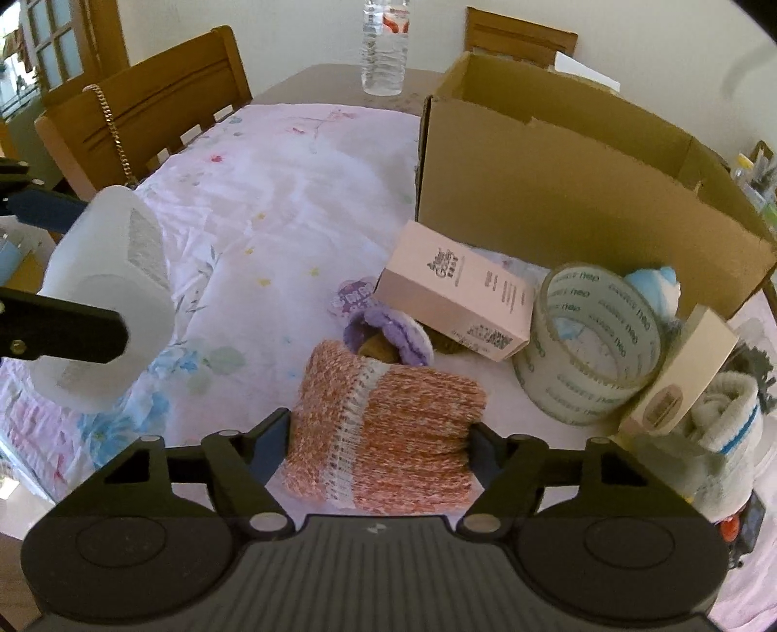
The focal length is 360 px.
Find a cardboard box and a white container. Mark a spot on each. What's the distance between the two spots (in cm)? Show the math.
Cardboard box: at (432, 279), depth ≈ 16.7 cm
White container: at (109, 259), depth ≈ 8.6 cm
Gap across the image ≈ 10.7 cm
Depth gap = 16.7 − 8.6 = 8.1 cm
Straight-line distance = √(gap across the image² + depth gap²) = √(10.7² + 8.1²) = 13.4 cm
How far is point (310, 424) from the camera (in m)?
0.130
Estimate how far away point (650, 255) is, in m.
0.194
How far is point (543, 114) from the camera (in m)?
0.319
